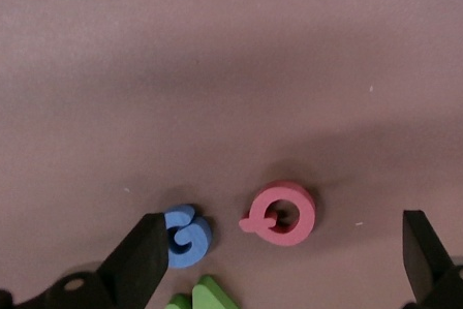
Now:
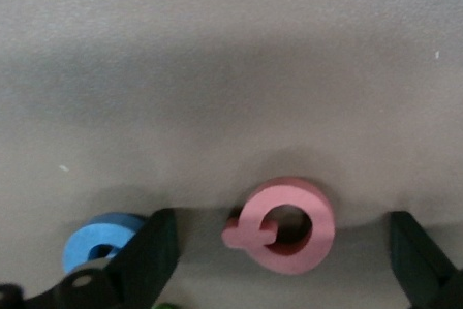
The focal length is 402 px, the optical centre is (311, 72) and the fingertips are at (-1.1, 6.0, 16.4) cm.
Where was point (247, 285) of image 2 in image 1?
[261, 255]
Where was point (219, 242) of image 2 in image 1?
[238, 228]
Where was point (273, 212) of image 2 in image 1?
[272, 205]
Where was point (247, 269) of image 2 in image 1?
[259, 244]
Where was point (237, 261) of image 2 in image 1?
[252, 239]
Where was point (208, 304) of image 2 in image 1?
[236, 271]
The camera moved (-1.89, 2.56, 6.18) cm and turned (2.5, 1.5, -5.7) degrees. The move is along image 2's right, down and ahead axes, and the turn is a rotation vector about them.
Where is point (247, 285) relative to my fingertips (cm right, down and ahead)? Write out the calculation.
Same point in image 1: (261, 255)
Lens distortion: small
Corrected for the turn = (261, 255) rotated by (-2.5, -1.5, 5.7) degrees = (230, 271)
Disparity in x = 230 - 247 = -17 px
Pixels from centre = 230 - 311 = -81 px
Depth = (focal length · move right - pixels from centre · move ahead) / disparity = (402 · (-1.89) - (-81) · 6.18) / (-17) = (-759.78 - (-500.58)) / (-17) = -259.2 / (-17) = 15.2 cm
Right of the camera = (x - centre x) · depth / focal length = (247 - 311) · 15.2 / 402 = -2.4 cm
Down from the camera = (y - centre y) · depth / focal length = (285 - 72) · 15.2 / 402 = 8.1 cm
Offset = (right, down, depth) - fingertips = (-2.4, 8.1, 15.2) - (-1.1, 6.0, 16.4) = (-1.3, 2.1, -1.2) cm
Between the fingers? no
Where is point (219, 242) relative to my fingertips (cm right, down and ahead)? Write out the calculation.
Same point in image 1: (238, 228)
Lens distortion: small, but the parallax is too slight for a reliable depth
Depth ≈ 14.5 cm
Right of the camera = (x - centre x) · depth / focal length = (219 - 311) · 14.5 / 402 = -3.3 cm
Down from the camera = (y - centre y) · depth / focal length = (242 - 72) · 14.5 / 402 = 6.1 cm
Offset = (right, down, depth) - fingertips = (-3.3, 6.1, 14.5) - (-1.1, 6.0, 16.4) = (-2.2, 0.1, -1.9) cm
Between the fingers? maybe
